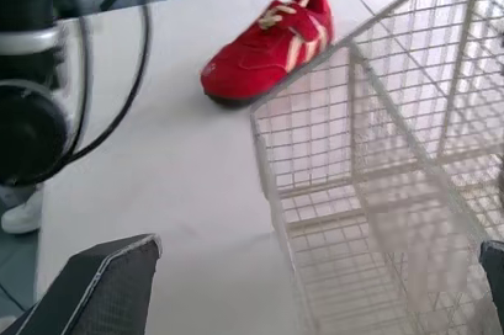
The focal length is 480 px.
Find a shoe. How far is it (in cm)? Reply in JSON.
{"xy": [293, 30], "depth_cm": 46.6}
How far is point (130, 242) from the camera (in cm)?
9.2
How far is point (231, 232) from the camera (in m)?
0.374
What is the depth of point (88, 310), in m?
0.067
